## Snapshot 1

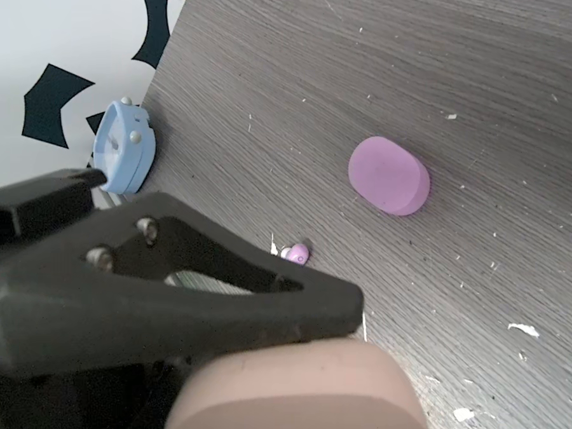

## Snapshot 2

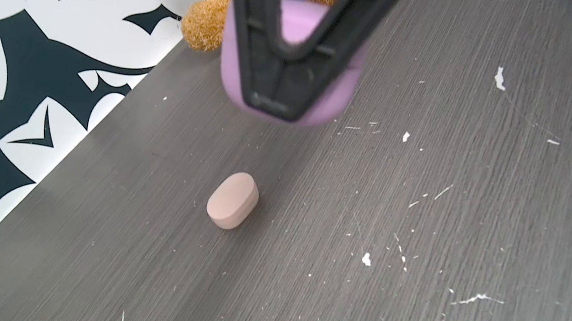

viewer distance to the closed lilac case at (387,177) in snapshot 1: 28.7 centimetres.
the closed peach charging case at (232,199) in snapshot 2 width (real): 6.0 centimetres.
